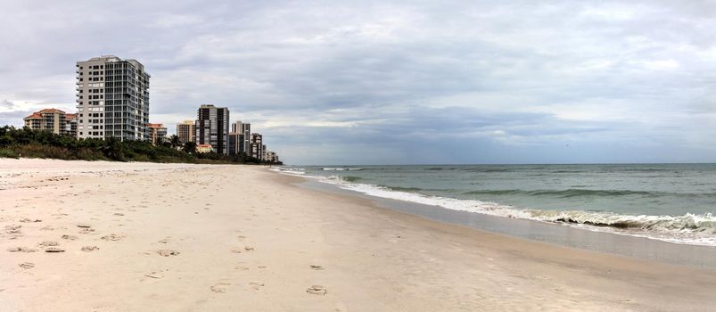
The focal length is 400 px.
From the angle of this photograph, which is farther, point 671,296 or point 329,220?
point 329,220

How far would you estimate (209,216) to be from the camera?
9.05 meters

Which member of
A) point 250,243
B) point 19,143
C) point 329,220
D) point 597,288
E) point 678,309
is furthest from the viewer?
point 19,143

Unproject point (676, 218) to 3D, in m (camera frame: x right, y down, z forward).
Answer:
(8.70, 1.72, 10.97)

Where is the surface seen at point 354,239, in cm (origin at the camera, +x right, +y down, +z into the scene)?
(-7, 157, 757)

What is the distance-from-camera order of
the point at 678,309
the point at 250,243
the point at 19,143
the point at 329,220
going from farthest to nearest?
1. the point at 19,143
2. the point at 329,220
3. the point at 250,243
4. the point at 678,309

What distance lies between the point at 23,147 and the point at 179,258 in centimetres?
4622

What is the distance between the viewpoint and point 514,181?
1467 inches

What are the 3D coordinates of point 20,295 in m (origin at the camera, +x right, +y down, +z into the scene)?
(-2.83, 1.17, 3.36)

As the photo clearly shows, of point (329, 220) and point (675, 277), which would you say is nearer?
point (675, 277)

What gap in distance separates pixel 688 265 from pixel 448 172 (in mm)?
69090

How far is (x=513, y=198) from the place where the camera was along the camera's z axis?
20.5m

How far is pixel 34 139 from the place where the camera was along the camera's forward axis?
159ft

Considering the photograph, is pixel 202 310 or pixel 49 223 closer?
pixel 202 310

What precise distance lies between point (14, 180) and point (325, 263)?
659 inches

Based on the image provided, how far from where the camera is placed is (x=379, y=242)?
7477 mm

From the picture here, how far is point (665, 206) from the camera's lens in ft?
52.7

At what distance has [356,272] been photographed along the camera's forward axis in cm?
502

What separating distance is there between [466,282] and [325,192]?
60.3 ft

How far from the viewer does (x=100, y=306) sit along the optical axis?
328 centimetres

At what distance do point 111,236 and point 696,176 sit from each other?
184 ft

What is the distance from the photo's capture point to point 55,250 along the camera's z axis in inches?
193

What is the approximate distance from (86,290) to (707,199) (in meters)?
23.7
